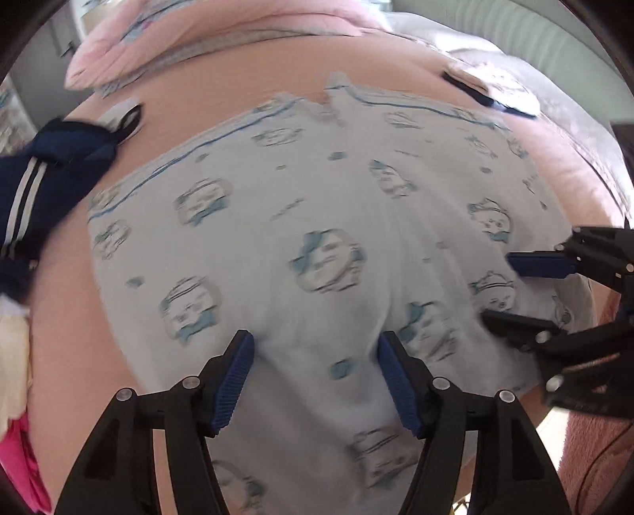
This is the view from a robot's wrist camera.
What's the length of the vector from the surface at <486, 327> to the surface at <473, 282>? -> 2.8 centimeters
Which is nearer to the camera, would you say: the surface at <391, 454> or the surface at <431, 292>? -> the surface at <391, 454>
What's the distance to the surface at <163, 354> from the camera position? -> 11.3 centimeters
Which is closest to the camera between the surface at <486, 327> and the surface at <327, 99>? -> the surface at <486, 327>
